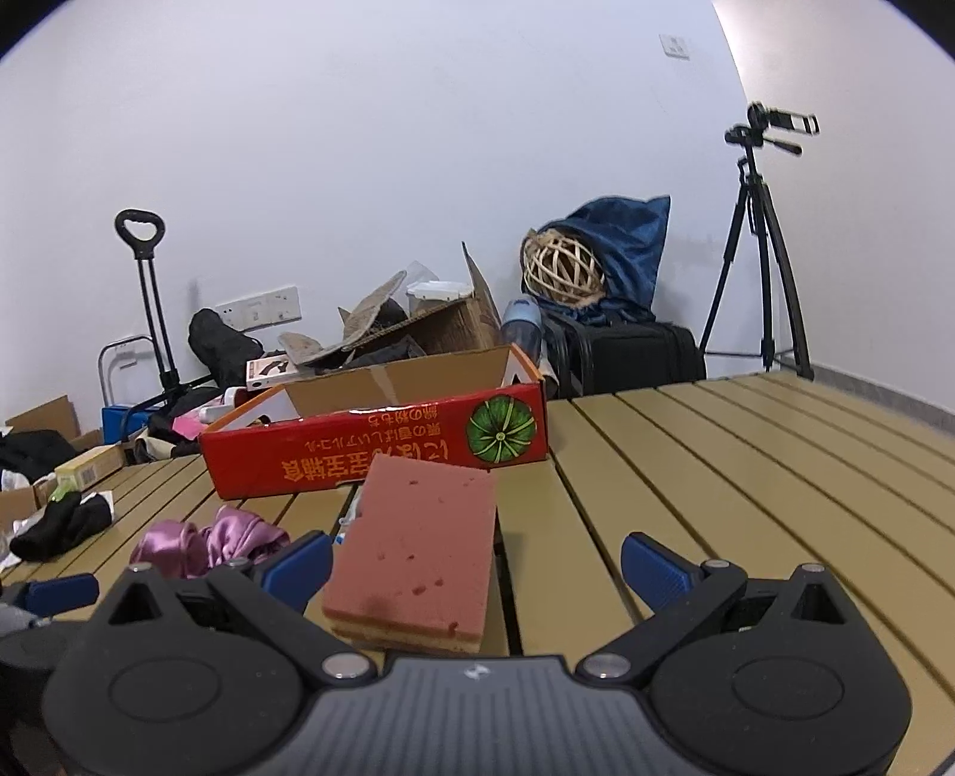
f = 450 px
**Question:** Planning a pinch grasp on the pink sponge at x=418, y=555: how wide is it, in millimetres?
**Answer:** 72 millimetres

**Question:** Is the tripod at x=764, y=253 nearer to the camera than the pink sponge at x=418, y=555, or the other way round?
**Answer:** the pink sponge

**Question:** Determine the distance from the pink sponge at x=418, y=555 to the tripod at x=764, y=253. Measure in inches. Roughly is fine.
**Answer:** 41 inches

